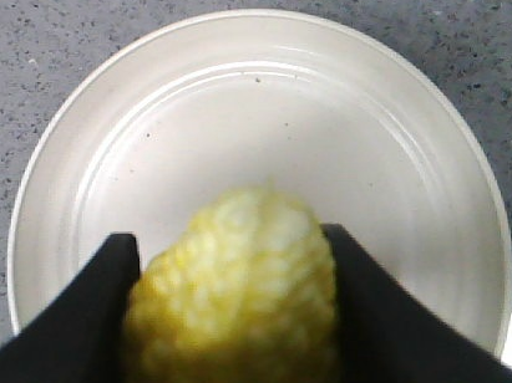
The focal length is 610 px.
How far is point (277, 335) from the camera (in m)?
0.094
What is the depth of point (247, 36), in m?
0.255
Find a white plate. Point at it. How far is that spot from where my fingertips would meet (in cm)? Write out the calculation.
Where the fingertips would meet: pixel (225, 267), depth: about 12.0 cm
White plate: pixel (228, 98), depth: about 26.2 cm
Forward = object depth - fingertip depth = 26.2 - 12.0 = 14.2 cm
Right of the fingertips: about 0.2 cm
Down from the fingertips: about -3.7 cm
Total distance = sqrt(forward^2 + right^2 + down^2) = sqrt(14.2^2 + 0.2^2 + (-3.7)^2) = 14.7 cm
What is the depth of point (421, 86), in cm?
23.3
